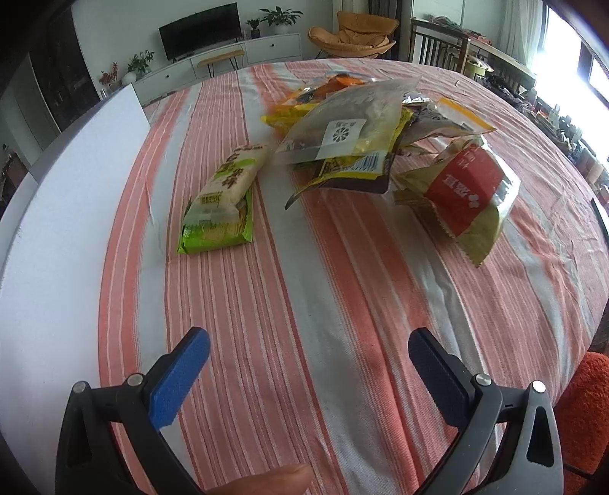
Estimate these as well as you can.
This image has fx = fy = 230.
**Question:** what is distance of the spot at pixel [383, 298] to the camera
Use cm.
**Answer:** ~13 cm.

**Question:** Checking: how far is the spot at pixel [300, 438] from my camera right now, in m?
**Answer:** ~0.10 m.

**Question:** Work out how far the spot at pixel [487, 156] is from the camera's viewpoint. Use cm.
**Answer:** ~11 cm.

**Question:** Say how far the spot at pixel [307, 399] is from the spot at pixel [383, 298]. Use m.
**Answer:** ~0.07 m.

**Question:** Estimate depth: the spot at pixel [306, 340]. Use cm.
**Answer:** ~12 cm.

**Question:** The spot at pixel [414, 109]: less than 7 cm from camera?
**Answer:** No.

